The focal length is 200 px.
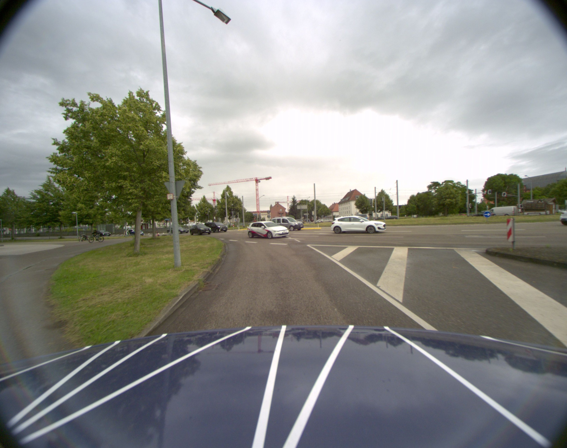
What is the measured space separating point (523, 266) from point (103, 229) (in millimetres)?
77815

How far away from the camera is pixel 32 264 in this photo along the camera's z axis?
10.5 meters

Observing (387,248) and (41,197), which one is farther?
(41,197)

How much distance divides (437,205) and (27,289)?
8782 cm

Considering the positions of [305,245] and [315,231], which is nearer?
[305,245]

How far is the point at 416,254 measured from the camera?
7860 mm

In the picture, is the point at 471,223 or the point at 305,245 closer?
the point at 305,245

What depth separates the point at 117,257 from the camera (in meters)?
11.2

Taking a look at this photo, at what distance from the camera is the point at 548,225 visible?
50.7 feet

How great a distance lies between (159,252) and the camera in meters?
12.3

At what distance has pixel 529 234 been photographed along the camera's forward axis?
36.8 ft

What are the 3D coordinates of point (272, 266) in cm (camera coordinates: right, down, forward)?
(-42, 145, 716)

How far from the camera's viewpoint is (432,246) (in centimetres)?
930

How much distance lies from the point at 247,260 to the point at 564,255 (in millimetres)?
10135

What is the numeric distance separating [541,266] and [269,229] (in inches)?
541

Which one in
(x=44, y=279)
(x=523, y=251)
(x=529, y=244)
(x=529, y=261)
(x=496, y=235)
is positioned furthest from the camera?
(x=496, y=235)

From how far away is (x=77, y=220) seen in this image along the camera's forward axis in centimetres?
3822

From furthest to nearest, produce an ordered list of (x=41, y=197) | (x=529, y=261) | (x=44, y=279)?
(x=41, y=197) > (x=44, y=279) > (x=529, y=261)

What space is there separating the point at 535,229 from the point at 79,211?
6081 cm

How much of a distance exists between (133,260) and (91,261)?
2.63 metres

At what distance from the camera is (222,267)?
294 inches

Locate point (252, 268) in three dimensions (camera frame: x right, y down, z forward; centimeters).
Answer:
(-115, 150, 706)

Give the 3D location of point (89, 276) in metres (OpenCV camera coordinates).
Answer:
(-6.89, 1.79, 7.04)
